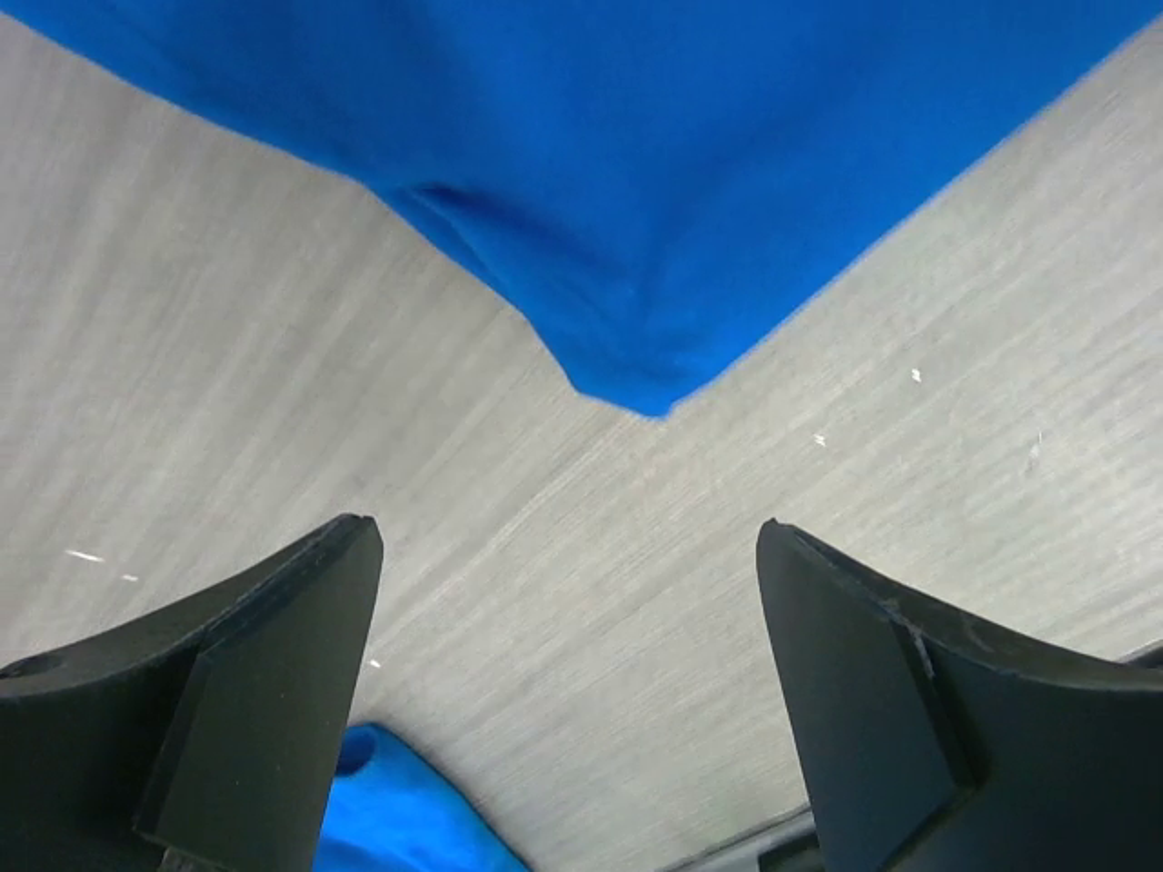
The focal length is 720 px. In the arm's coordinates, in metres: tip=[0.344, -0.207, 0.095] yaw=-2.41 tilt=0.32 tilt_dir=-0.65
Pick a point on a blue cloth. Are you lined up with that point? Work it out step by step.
Blue cloth: pixel (656, 173)
Going straight down, the gripper lands at: (582, 389)
Offset right in the picture: about 0.017 m
Offset up in the picture: about 0.060 m
Picture right, in the arm's axes = (cos(yaw), sin(yaw)) = (cos(-2.41), sin(-2.41)) = (-0.744, -0.668)
Picture up, in the arm's axes = (-sin(yaw), cos(yaw)) = (0.668, -0.744)
Move = offset right * picture right + offset up * picture up = 0.017 * (-0.744, -0.668) + 0.060 * (0.668, -0.744) = (0.027, -0.056) m
New position = tip + move = (0.344, -0.207) + (0.027, -0.056) = (0.371, -0.263) m
Length of the move = sqrt(0.027^2 + (-0.056)^2) = 0.062 m
Lined up (within 0.02 m)? 0.062 >= 0.02, so no
